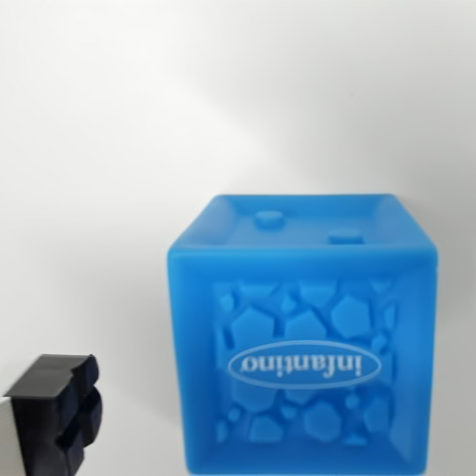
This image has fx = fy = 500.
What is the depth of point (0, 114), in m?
0.139
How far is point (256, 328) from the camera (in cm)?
10.5
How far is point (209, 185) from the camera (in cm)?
14.4
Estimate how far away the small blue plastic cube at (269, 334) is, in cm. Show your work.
Real size ~ 5.3 cm
Edge pixels: (175, 334), (433, 334)
Size in pixels = 433 - 175 = 258 px
Distance from the camera = focal length * real size / size in pixels = 500 * 5.3 / 258 = 10.3 cm
